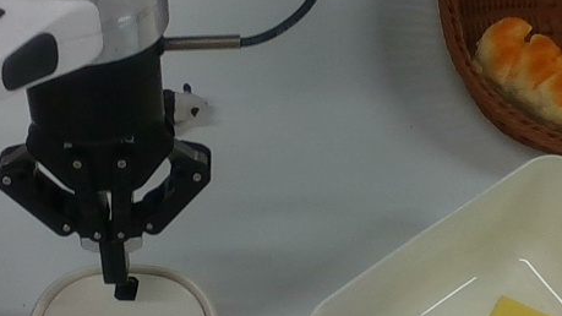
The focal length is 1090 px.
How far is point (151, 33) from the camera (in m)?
0.557
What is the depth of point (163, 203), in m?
0.646
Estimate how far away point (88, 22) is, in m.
0.526
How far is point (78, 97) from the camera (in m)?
0.566
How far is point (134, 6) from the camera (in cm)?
53.8
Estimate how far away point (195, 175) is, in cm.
63.3
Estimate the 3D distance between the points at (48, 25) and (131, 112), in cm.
8.0
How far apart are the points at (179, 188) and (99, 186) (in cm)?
4.6
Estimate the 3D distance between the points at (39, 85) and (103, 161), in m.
0.070
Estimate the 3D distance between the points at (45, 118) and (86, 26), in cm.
7.5
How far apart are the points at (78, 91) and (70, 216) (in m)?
0.116
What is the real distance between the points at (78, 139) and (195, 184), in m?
0.083
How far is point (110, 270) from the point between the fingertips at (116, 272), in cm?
1.4
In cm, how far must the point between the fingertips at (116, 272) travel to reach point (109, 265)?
2.1
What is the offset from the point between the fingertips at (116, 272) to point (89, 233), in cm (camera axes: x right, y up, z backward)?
-1.1, 2.6, 3.9
